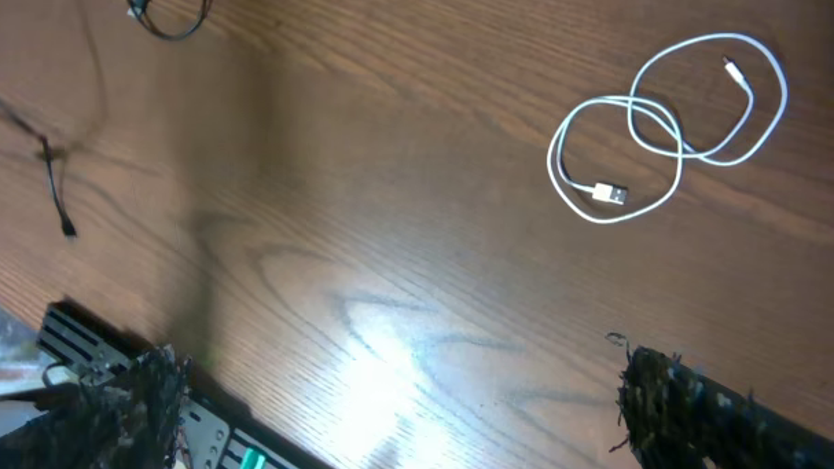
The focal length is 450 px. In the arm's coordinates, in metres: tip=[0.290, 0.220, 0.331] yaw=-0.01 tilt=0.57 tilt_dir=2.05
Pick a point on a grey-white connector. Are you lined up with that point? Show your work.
Grey-white connector: at (609, 193)
Going straight down, the gripper lands at: (494, 293)
Gap right in the picture ≈ 0.099 m
Gap up in the picture ≈ 0.090 m
Picture right, in the arm's axes = (cos(yaw), sin(yaw)) = (cos(-0.01), sin(-0.01)) = (1.000, -0.010)
Picture up, in the arm's axes = (-sin(yaw), cos(yaw)) = (0.010, 1.000)
Move = gap right × picture right + gap up × picture up = 0.099 × (1.000, -0.010) + 0.090 × (0.010, 1.000) = (0.100, 0.089) m
Target = tip + move = (0.290, 0.220) + (0.100, 0.089) = (0.390, 0.309) m
Length of the move = √(0.100² + 0.089²) = 0.134 m
Lined up (within 0.02 m)? 0.134 ≥ 0.02, so no
